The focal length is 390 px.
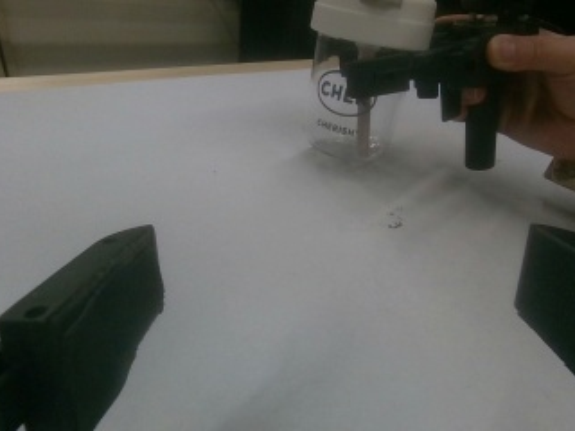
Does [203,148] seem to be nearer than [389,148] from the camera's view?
Yes

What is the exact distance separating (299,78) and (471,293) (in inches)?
14.42

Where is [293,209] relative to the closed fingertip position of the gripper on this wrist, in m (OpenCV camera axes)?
(-0.009, -0.012, 0.137)

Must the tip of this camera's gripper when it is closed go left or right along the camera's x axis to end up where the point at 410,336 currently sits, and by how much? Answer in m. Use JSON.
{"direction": "right", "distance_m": 0.044}

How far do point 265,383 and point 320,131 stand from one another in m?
0.19

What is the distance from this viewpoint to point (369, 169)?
315mm

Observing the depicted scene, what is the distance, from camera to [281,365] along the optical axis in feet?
0.51

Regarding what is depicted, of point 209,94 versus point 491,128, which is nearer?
point 491,128

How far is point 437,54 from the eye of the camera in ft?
0.77

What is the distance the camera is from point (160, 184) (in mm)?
253

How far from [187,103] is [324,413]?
0.31 metres

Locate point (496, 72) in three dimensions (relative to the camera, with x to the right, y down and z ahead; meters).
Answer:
(0.129, -0.088, 0.236)

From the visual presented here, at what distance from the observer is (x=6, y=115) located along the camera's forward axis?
0.29 meters

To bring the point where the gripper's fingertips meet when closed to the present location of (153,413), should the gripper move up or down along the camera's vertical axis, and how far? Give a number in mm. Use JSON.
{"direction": "down", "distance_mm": 60}

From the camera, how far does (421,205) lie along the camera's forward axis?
0.28 meters

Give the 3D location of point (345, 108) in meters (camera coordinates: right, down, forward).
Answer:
(0.041, -0.074, 0.269)

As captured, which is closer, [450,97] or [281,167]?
[450,97]

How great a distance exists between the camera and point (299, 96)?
437 mm

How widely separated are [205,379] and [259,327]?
0.107 ft

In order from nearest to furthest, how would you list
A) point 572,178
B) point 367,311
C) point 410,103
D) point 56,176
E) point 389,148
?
point 367,311
point 56,176
point 572,178
point 389,148
point 410,103

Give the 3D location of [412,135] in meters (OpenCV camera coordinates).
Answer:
(0.127, -0.082, 0.393)

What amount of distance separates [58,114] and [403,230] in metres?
0.28

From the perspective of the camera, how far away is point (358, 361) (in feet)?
0.53

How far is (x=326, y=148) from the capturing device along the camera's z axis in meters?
0.29

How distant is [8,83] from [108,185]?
190mm

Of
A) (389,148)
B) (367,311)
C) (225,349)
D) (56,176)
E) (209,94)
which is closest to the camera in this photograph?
(225,349)

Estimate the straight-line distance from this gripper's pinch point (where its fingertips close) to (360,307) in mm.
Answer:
86
